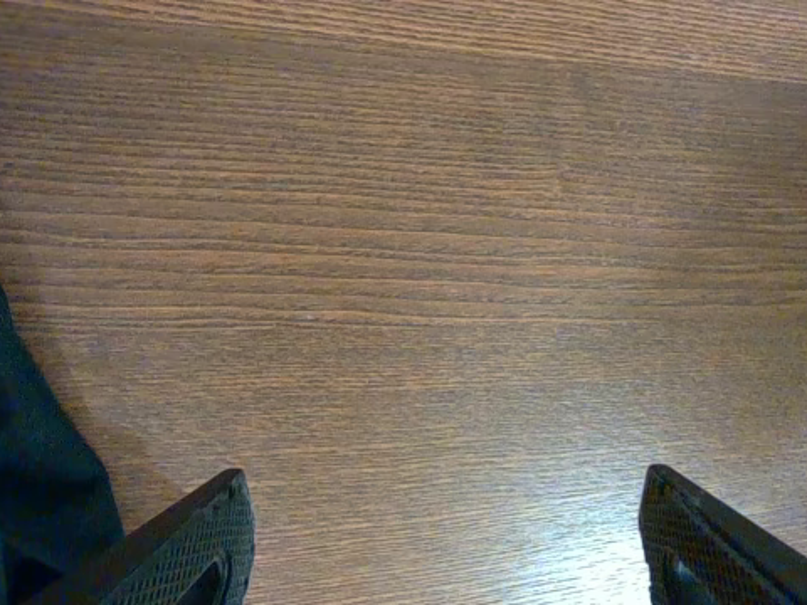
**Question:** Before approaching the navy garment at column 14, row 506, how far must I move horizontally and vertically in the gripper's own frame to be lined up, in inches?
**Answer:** Left 5.3 in, down 2.3 in.

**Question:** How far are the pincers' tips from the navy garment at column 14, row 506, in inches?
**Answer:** 6.1 in.

